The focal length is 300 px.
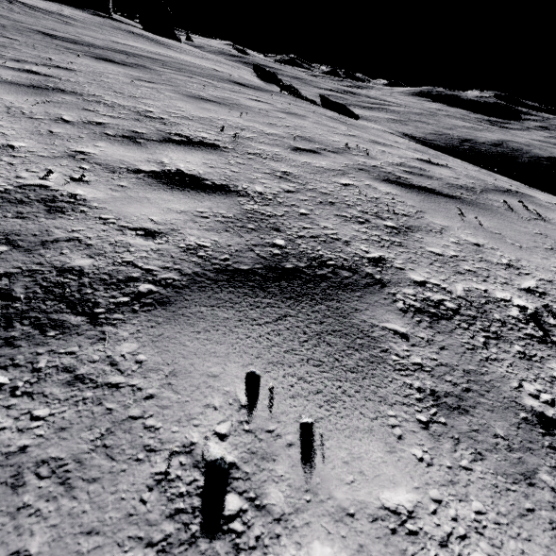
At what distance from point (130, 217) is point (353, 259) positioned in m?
1.13

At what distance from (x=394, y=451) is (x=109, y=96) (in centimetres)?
480

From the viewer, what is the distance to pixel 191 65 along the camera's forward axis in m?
12.7

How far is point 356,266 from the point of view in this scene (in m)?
1.52

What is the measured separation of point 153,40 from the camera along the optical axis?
2736 cm

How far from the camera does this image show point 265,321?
1.06 m

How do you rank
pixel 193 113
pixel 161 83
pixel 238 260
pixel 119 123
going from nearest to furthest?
1. pixel 238 260
2. pixel 119 123
3. pixel 193 113
4. pixel 161 83

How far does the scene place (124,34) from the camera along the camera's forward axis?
24180mm

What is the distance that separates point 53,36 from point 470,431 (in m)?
15.3

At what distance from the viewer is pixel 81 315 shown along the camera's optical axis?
92 cm

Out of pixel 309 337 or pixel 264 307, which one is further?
pixel 264 307

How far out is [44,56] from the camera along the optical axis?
5837 millimetres

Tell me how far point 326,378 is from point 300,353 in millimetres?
113

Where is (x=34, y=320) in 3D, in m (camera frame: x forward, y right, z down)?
(0.88, -0.71, 0.12)

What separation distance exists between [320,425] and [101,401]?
546mm

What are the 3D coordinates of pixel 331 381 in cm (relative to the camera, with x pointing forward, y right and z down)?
(90, 16, 31)

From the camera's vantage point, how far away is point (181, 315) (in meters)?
1.01

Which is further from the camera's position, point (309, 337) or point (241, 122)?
point (241, 122)

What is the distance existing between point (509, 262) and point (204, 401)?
212 cm

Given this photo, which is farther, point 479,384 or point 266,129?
point 266,129

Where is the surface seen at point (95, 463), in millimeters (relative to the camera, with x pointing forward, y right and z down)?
(615, -376, 383)

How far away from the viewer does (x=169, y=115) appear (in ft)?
12.0

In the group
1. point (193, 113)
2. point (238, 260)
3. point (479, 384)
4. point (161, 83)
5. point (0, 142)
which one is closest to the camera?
point (479, 384)
